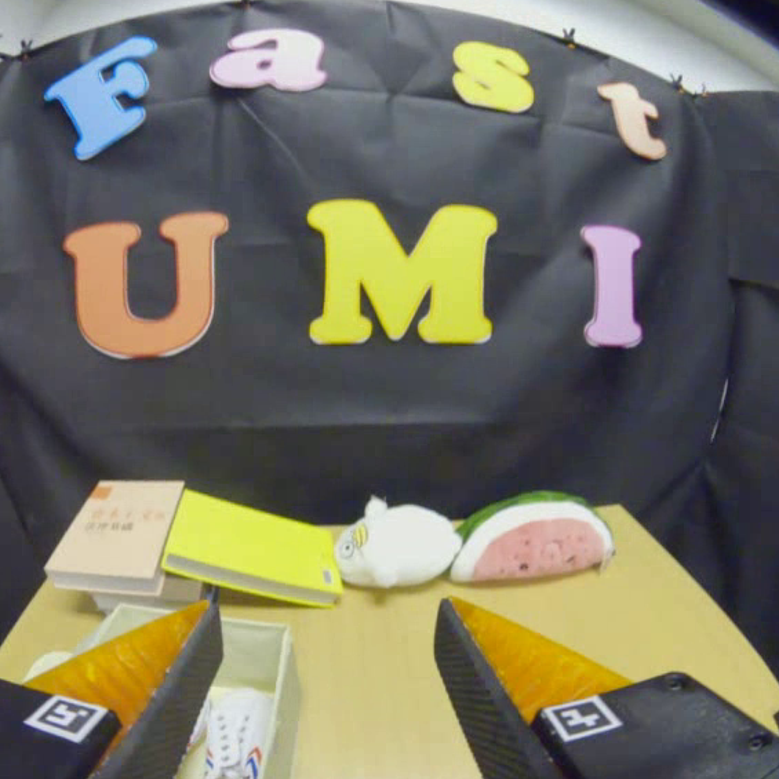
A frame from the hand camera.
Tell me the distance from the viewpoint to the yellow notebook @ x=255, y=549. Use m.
0.601m.
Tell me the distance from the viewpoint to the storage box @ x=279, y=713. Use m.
0.288m.
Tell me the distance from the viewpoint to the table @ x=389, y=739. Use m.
0.366m.
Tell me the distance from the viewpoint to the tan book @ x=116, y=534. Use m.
0.549m.
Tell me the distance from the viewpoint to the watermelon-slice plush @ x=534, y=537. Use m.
0.606m.
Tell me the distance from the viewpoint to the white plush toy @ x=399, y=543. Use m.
0.612m.
